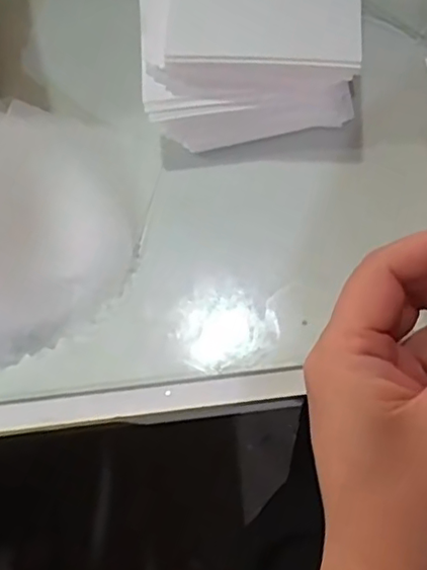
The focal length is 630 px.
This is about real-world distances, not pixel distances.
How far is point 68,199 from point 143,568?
2.747 feet

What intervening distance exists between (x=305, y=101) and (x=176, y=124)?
6.9cm

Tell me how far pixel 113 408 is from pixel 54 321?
54 millimetres

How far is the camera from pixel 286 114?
328mm

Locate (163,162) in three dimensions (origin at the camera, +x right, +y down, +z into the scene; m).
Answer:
(-0.029, -0.072, 0.363)

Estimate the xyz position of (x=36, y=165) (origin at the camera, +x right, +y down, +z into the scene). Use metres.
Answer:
(-0.095, -0.064, 0.337)

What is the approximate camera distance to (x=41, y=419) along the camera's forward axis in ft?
1.073

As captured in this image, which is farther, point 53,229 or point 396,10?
point 396,10

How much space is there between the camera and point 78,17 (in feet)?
1.335

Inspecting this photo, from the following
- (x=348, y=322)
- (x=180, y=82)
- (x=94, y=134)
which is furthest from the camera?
(x=94, y=134)

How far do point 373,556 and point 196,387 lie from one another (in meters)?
0.139

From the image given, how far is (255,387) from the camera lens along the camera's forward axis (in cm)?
32.0

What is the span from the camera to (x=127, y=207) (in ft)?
1.139

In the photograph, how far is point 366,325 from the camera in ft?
0.713

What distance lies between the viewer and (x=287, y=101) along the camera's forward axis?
1.040 ft

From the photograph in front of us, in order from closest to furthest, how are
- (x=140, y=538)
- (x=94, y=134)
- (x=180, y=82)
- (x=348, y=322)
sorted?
(x=348, y=322) < (x=180, y=82) < (x=94, y=134) < (x=140, y=538)

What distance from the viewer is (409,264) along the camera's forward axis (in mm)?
219

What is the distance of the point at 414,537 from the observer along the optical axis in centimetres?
19.7

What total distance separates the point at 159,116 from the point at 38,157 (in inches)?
2.75

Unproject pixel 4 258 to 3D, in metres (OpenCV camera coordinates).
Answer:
(-0.105, -0.014, 0.323)

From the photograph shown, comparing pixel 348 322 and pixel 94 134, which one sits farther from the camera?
pixel 94 134

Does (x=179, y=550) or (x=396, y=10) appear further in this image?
(x=179, y=550)

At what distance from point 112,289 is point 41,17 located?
0.649ft
